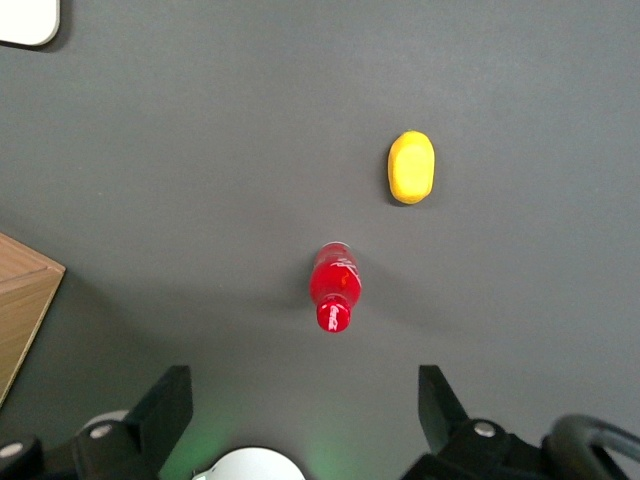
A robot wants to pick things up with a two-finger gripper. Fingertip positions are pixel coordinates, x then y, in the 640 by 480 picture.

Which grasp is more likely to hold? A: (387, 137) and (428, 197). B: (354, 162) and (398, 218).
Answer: A

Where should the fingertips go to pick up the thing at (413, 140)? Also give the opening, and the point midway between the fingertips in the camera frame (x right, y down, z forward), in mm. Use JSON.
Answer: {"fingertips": [[378, 168], [437, 168]], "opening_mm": 70, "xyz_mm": [98, -85, 457]}

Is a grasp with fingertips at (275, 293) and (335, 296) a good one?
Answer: No

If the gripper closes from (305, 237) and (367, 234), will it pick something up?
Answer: No

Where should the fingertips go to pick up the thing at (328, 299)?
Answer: [[305, 304], [361, 303]]

